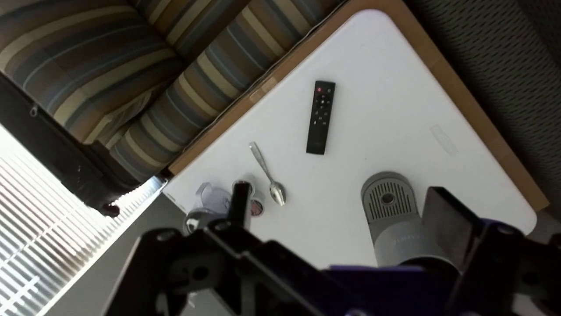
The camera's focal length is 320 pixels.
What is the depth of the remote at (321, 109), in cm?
67.1
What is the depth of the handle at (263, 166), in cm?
76.4
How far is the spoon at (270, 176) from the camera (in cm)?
74.4
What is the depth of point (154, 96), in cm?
75.6
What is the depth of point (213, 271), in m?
0.115
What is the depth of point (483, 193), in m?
0.694
